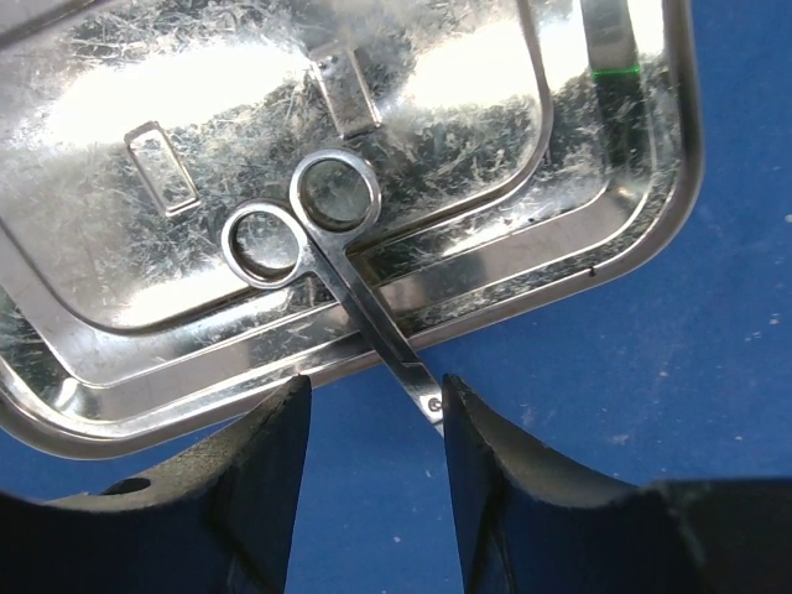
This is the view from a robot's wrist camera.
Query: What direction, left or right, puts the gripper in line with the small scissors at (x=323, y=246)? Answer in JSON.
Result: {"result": "left"}
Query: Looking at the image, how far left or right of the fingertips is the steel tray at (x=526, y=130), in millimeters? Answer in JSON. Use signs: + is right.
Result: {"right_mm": 45}
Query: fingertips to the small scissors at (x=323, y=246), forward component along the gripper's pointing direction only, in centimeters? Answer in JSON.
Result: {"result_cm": 3.6}
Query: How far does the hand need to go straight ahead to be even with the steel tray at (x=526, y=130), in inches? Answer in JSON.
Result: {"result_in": 2.1}
